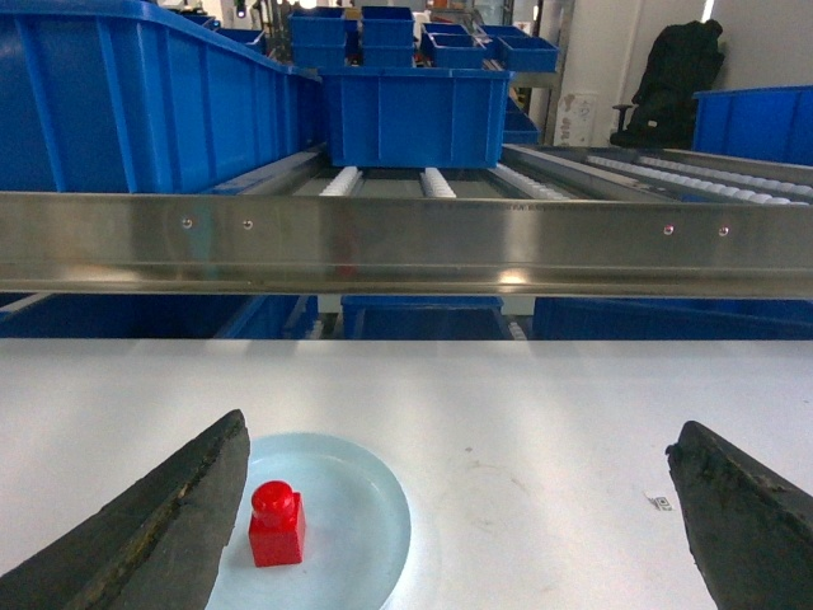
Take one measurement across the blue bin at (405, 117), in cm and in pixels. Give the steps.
Actual size ~ 32.3 cm
Edge pixels: (328, 116), (502, 119)
Size in pixels = sqrt((502 - 328)**2 + (119 - 116)**2) = 174 px
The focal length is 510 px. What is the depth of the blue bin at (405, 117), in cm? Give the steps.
Depth = focal length * actual size / size in pixels = 510 * 32.3 / 174 = 94.7 cm
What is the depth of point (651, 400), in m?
0.521
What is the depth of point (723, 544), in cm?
8.5
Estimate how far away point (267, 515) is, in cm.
32.0
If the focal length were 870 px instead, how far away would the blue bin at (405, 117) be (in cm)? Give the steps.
Depth = focal length * actual size / size in pixels = 870 * 32.3 / 174 = 161.5 cm
